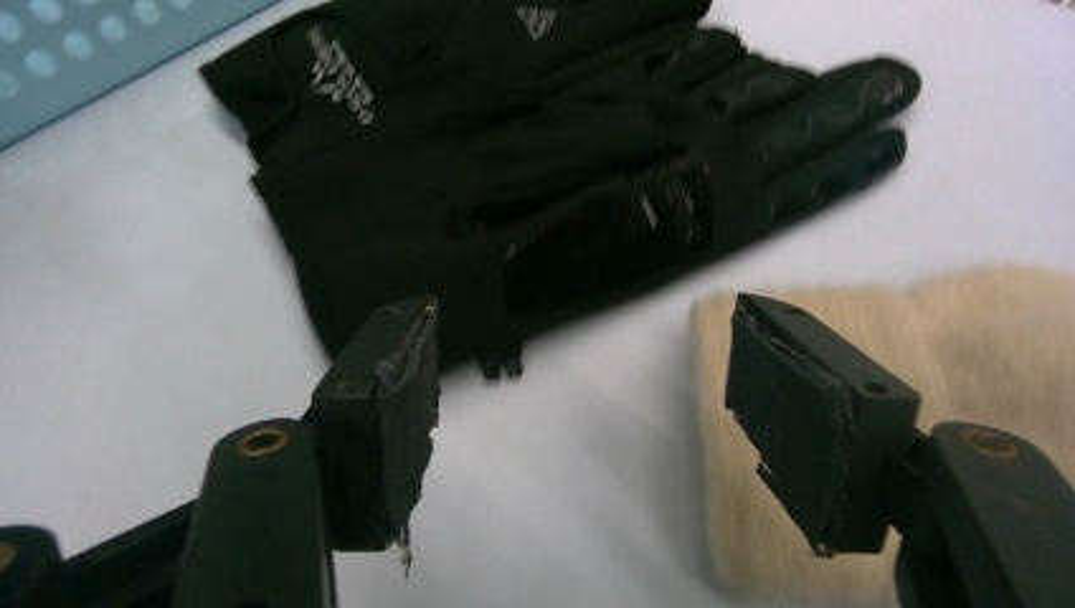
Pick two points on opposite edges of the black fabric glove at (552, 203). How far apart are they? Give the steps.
Real size ~ 19.5 cm
Edge pixels: (280, 227), (871, 177)
Size in the image = sqrt((871 - 280)**2 + (227 - 177)**2) = 593 px
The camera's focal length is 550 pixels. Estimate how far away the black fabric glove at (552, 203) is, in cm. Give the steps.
Distance = focal length * real size / size in the image = 550 * 19.5 / 593 = 18.1 cm
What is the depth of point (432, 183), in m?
0.183
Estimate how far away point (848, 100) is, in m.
0.189
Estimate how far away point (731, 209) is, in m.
0.169
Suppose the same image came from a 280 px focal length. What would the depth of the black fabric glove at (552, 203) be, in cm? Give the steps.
Distance = focal length * real size / size in the image = 280 * 19.5 / 593 = 9.2 cm
